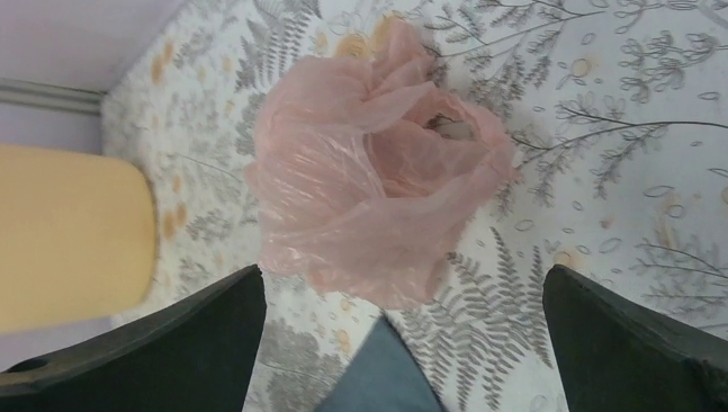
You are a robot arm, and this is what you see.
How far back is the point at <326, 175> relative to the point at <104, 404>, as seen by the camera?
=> approximately 12.5 cm
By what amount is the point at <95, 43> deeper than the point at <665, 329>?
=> approximately 59.2 cm
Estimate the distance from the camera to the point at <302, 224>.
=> approximately 18.9 cm
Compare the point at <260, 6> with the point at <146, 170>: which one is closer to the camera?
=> the point at <260, 6>
